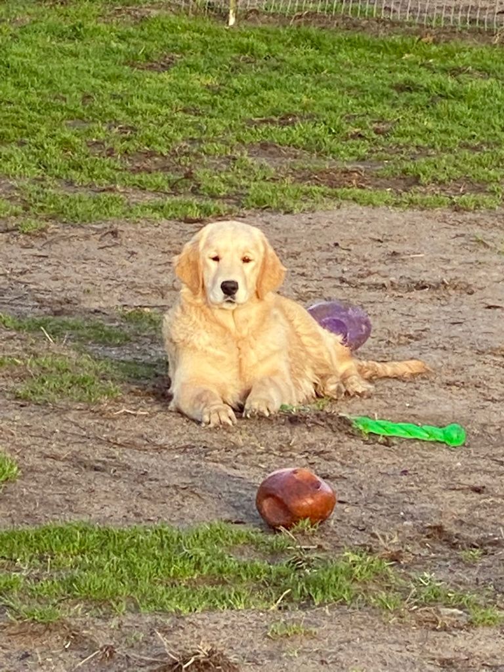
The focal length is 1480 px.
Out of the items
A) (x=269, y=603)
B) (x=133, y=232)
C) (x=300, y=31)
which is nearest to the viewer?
(x=269, y=603)

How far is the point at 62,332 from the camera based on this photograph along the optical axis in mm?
8086

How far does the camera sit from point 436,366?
7.76 m

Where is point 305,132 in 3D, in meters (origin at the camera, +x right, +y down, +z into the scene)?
(0.49, -1.86, 13.52)

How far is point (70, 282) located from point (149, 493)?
4.08m

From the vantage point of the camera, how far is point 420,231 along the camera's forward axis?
1098cm

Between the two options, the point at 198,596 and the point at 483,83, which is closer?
the point at 198,596

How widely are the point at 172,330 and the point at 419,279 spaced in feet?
10.3

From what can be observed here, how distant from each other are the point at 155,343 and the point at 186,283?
1.19m

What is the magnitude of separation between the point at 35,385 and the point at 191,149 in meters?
6.37

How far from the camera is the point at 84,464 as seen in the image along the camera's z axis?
18.9 ft

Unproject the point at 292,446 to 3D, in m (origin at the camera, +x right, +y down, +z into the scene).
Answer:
(0.17, 0.46, 6.20)

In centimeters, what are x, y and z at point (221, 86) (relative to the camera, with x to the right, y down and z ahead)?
(-31, -254, 1504)

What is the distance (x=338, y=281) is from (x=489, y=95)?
6.08m

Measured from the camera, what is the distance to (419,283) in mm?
9656

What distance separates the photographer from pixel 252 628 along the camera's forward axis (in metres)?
4.12

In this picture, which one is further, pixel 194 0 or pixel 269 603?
pixel 194 0

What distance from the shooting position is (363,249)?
10.4 metres

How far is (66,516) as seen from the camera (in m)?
5.14

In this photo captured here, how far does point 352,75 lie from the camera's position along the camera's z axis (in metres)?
15.5

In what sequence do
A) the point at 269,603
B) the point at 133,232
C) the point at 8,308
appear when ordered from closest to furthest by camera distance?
the point at 269,603 → the point at 8,308 → the point at 133,232

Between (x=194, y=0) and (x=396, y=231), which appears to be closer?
(x=396, y=231)

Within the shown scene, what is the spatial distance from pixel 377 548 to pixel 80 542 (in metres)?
0.98
